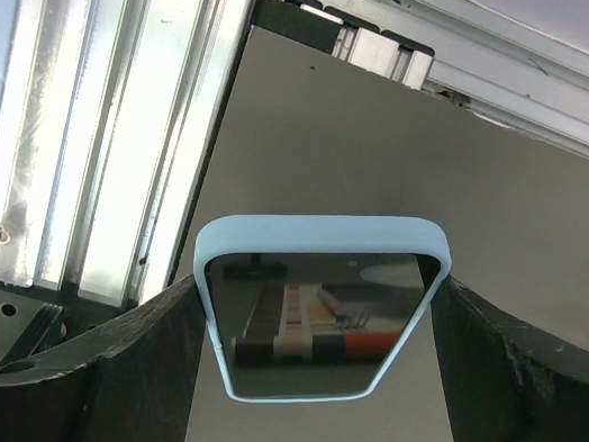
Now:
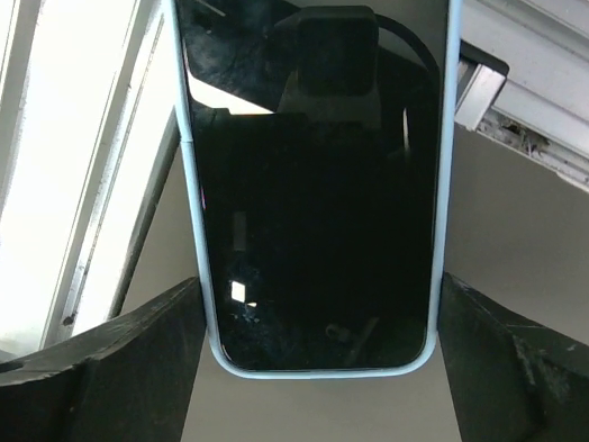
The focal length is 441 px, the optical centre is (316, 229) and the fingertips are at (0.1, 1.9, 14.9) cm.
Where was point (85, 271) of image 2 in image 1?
[155, 220]
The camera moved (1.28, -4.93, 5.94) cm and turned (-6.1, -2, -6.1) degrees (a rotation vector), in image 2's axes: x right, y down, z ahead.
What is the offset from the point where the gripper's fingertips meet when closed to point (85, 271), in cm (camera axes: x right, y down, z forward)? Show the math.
Same point in image 1: (155, 220)
Lens distortion: small
With the camera's turn undone = (155, 220) rotated by (6.1, 2, 6.1) degrees = (175, 157)
Disparity in y = 157 - 271 = -114 px
Pixels from centre = 157 - 229 = -72 px
Depth = (focal length * move down - pixels from centre * move ahead) / disparity = (441 * (-4.93) - (-72) * 5.94) / (-114) = (-2174.13 - (-427.68)) / (-114) = -1746.45 / (-114) = 15.3 cm
Right of the camera = (x - centre x) * depth / focal length = (85 - 316) * 15.3 / 441 = -8.0 cm
Down from the camera = (y - centre y) * depth / focal length = (271 - 229) * 15.3 / 441 = 1.5 cm
From the fingertips = (right, down, depth) - fingertips = (-8.0, 1.5, 15.3) - (0.1, 1.9, 14.9) = (-8.1, -0.4, 0.4) cm
If I closed now, would that point be between the fingertips? no
